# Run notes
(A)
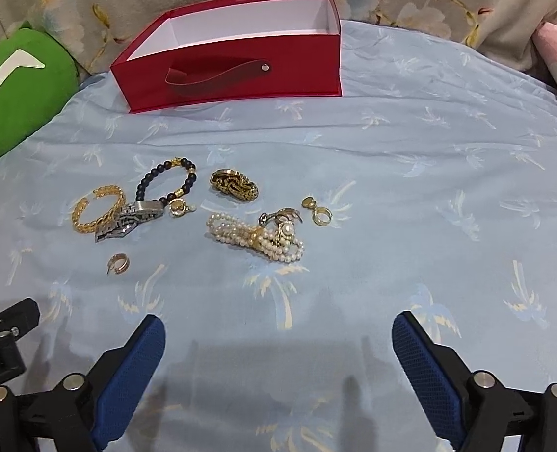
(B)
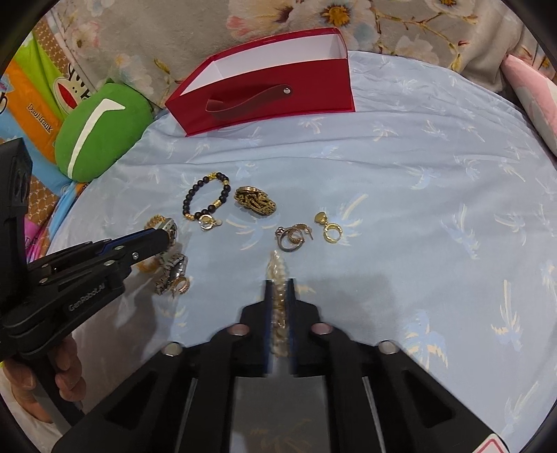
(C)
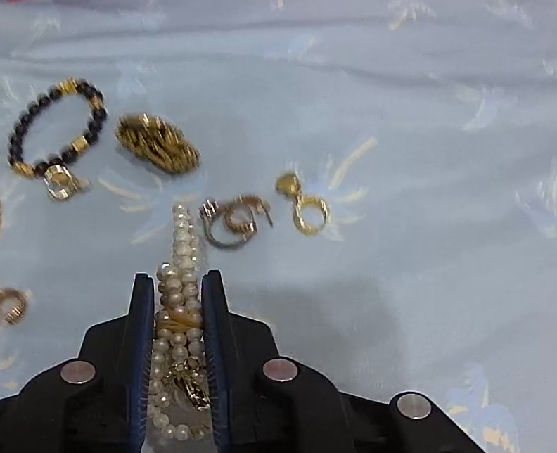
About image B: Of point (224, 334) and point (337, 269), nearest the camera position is point (224, 334).
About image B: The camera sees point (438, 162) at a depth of 18.2 cm.
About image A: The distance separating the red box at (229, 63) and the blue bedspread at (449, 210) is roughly 31.1 cm.
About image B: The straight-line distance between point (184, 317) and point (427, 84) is 54.2 cm.
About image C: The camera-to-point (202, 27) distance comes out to 25.4 cm.
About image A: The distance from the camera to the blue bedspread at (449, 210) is 22.1 cm.
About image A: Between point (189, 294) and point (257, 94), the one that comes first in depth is point (189, 294).
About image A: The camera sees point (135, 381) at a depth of 8.1 cm.
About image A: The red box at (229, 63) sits 35.1 cm from the camera.
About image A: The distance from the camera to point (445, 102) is 36.5 cm.
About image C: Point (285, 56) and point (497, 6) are 17.3 cm apart.
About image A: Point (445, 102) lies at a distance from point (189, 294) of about 41.0 cm.
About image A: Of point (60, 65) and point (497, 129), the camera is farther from point (60, 65).
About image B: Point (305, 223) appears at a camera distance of 17.6 cm.
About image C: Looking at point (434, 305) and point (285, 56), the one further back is point (285, 56).
